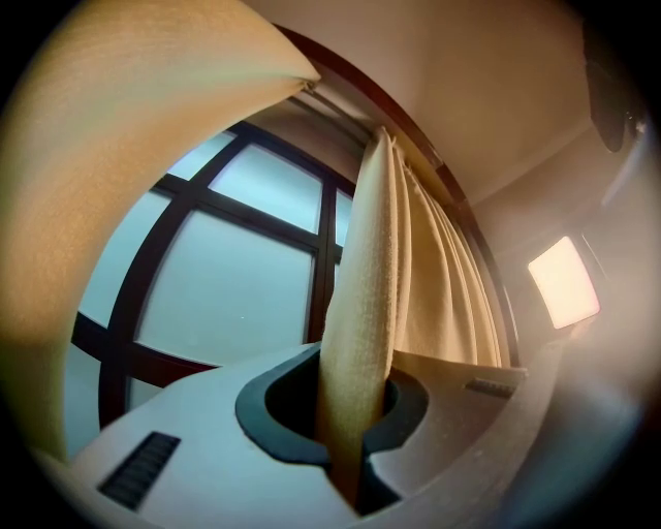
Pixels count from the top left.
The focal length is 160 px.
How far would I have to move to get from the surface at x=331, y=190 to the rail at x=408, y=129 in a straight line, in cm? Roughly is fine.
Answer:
49 cm
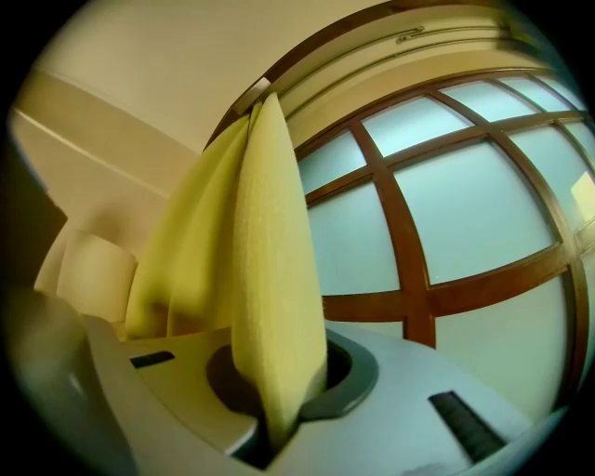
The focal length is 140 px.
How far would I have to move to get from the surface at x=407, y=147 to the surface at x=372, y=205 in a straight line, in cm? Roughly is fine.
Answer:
17 cm
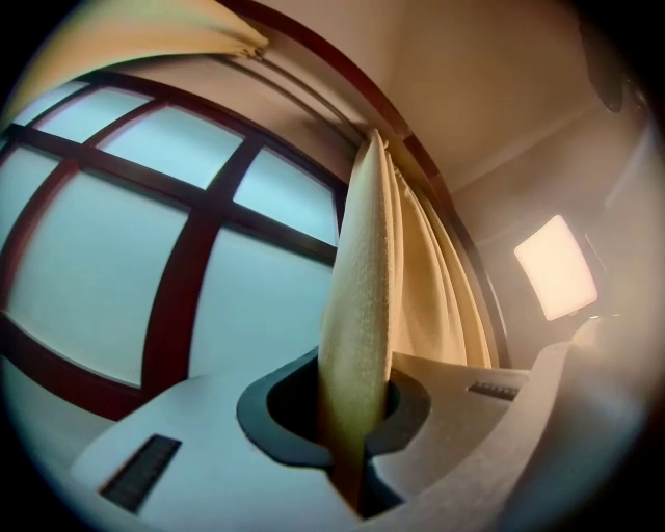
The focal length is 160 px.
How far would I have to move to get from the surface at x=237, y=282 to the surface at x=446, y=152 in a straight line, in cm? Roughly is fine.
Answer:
171 cm
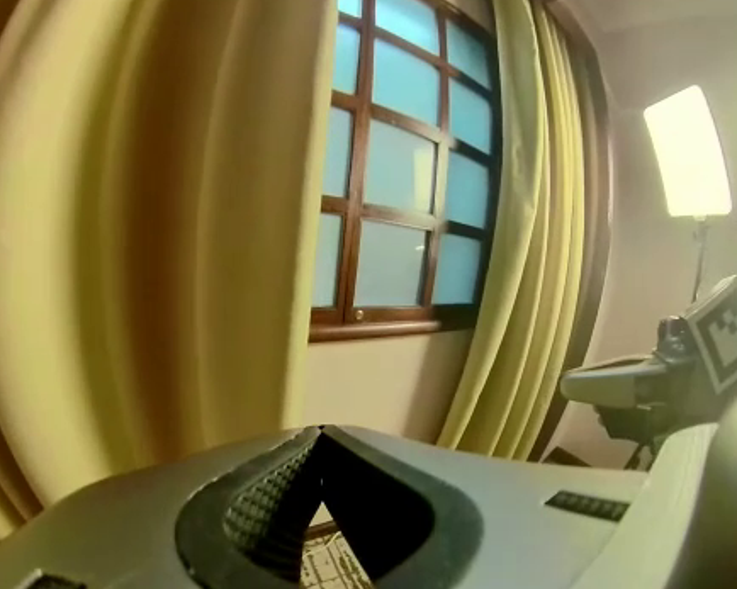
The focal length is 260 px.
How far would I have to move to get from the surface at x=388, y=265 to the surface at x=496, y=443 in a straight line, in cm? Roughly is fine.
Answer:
87 cm
